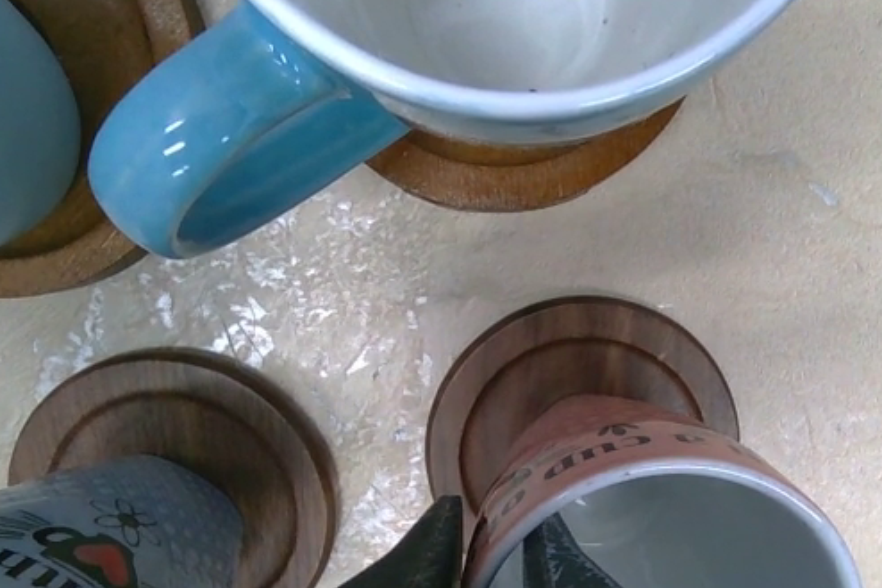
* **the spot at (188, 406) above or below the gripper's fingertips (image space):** above
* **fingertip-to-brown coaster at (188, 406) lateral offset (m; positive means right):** -0.085
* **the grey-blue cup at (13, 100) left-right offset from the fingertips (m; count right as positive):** -0.094
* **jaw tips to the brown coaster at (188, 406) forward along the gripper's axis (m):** 0.044
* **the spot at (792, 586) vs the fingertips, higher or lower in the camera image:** lower
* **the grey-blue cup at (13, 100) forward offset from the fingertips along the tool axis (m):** 0.054
